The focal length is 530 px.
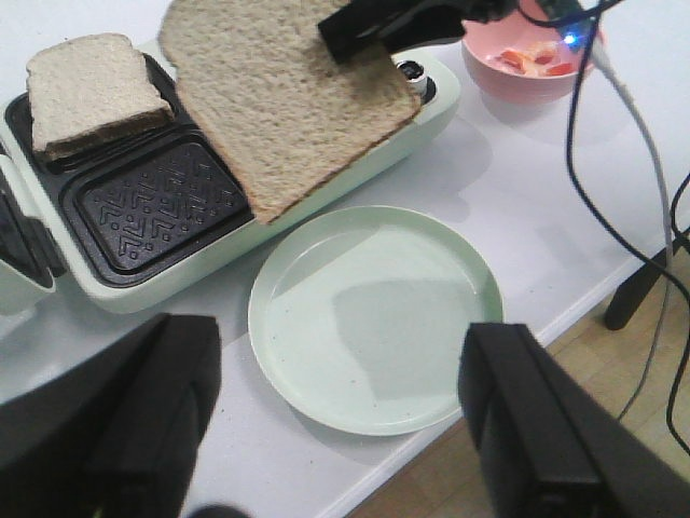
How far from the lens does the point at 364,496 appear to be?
0.330m

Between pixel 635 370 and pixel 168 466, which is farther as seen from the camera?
pixel 635 370

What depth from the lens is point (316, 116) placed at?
0.899 feet

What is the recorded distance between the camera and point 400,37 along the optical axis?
0.893ft

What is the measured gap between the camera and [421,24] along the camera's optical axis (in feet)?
0.883

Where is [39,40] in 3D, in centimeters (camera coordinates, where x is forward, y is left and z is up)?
(62.8, 36.2, 22.9)

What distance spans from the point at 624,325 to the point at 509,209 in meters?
1.003

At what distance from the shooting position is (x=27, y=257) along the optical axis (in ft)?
1.052

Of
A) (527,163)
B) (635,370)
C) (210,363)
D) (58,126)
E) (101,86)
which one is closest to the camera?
(210,363)

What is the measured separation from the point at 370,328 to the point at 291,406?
0.258 ft

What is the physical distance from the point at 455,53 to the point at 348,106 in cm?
36.8

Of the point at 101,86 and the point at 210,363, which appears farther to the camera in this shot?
the point at 101,86

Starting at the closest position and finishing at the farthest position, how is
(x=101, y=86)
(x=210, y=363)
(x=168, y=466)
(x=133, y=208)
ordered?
1. (x=168, y=466)
2. (x=210, y=363)
3. (x=133, y=208)
4. (x=101, y=86)

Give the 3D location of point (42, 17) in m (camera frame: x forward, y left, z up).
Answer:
(0.657, 0.375, 0.268)

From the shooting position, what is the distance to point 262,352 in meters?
0.372

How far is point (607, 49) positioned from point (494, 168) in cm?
23.0

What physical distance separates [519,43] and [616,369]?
37.19 inches

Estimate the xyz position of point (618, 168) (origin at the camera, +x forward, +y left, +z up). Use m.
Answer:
(0.485, -0.248, 0.060)

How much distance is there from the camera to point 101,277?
1.179 feet

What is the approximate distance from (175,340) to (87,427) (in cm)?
2.7

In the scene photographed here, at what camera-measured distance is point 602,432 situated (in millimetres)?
78

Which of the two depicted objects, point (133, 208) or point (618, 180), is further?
point (618, 180)

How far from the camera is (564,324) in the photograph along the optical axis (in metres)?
0.398
